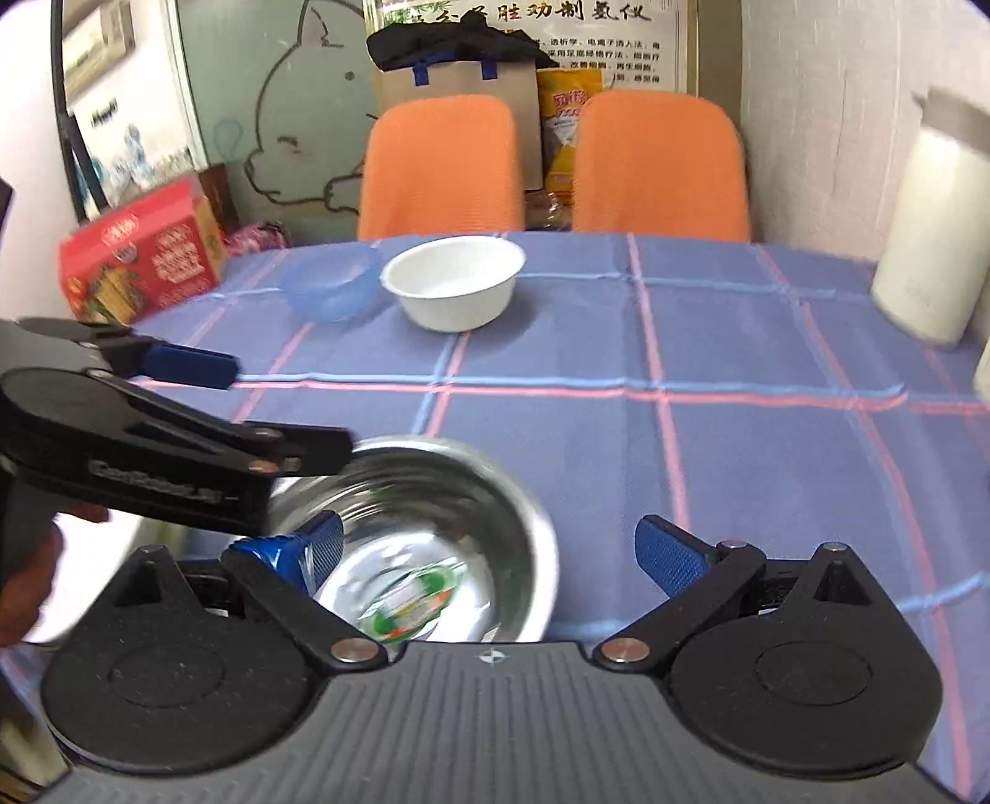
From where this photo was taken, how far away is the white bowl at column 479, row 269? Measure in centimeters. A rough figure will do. ~40cm
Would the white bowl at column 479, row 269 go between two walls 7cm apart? no
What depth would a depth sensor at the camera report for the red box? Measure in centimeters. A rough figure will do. ~44cm
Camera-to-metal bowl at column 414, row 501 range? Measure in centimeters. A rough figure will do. ~22cm
